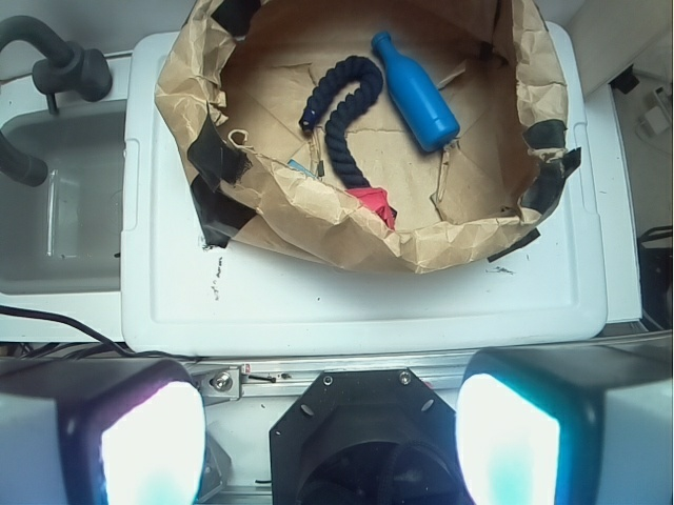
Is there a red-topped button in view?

nope

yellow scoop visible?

nope

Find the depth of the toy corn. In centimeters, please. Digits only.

not visible

